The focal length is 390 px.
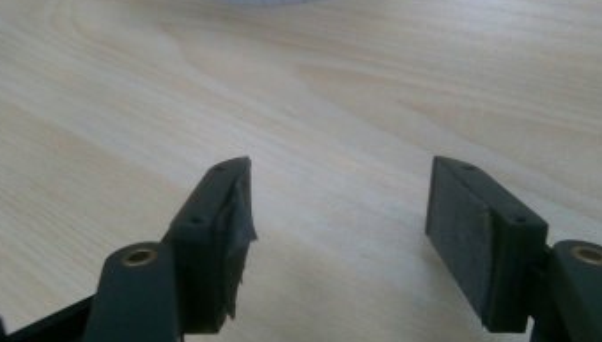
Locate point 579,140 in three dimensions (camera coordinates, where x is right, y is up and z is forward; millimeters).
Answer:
(88, 9, 119)

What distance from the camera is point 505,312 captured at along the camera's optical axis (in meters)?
0.071

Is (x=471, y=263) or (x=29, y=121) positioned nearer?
(x=471, y=263)

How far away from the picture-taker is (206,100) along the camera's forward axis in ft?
0.539

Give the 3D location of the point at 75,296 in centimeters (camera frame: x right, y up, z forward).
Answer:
(-8.1, -4.5, 14.1)

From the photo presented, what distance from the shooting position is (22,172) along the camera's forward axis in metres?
0.173

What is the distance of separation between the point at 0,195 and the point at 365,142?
161 mm

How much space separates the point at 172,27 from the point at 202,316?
0.521ft

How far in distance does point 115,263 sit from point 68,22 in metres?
0.204

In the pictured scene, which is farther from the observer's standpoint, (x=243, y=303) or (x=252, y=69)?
(x=252, y=69)

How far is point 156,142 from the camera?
16.2 centimetres

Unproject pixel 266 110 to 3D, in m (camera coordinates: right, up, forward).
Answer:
(-0.014, 0.024, 0.154)

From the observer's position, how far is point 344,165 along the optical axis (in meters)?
0.136

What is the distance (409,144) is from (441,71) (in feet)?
0.107

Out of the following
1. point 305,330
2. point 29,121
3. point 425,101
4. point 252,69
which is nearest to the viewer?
point 305,330

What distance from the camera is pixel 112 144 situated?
167 millimetres

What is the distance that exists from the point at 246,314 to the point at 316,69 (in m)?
0.096

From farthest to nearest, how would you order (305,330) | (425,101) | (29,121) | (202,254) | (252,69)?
(29,121), (252,69), (425,101), (305,330), (202,254)

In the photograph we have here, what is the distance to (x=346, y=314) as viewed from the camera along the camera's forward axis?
0.382 feet

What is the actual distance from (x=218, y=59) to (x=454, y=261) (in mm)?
133

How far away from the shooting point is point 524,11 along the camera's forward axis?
0.143 meters

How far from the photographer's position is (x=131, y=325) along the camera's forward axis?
5.3 cm

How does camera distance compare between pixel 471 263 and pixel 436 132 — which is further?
pixel 436 132
